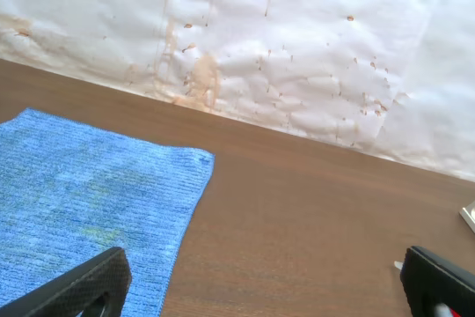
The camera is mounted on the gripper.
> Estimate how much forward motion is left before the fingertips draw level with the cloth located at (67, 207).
0.16 meters.
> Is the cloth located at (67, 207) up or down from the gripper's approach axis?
Down.
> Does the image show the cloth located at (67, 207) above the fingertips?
Yes.
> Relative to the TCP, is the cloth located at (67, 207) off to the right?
No
